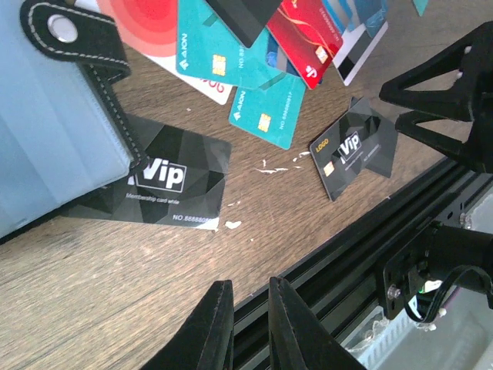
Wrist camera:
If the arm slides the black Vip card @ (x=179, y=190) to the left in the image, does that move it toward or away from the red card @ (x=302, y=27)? Away from.
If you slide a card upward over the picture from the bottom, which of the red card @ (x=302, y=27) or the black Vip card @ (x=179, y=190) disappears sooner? The black Vip card.
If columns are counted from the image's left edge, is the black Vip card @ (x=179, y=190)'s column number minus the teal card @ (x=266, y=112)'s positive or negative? Negative.
